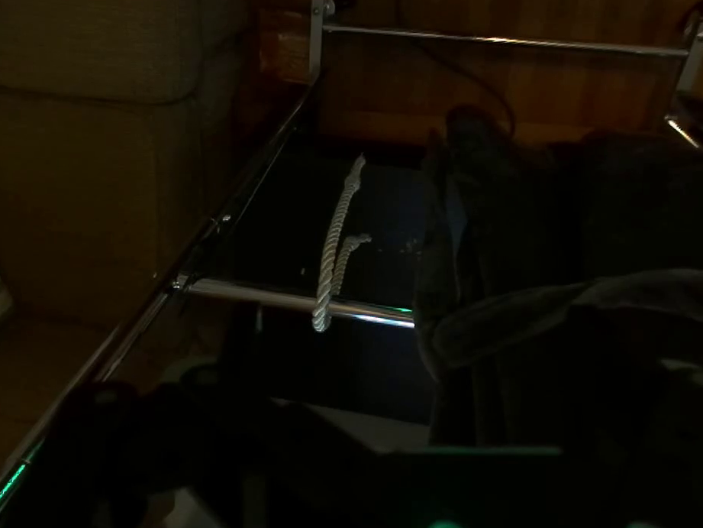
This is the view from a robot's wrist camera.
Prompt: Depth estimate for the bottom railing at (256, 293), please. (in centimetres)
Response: 54.5 centimetres

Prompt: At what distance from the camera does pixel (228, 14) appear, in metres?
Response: 1.076 metres

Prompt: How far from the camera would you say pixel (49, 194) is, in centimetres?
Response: 98.3 centimetres

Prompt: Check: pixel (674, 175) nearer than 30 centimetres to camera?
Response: no

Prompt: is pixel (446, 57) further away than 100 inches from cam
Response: no

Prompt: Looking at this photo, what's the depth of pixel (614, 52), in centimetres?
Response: 115.4 centimetres

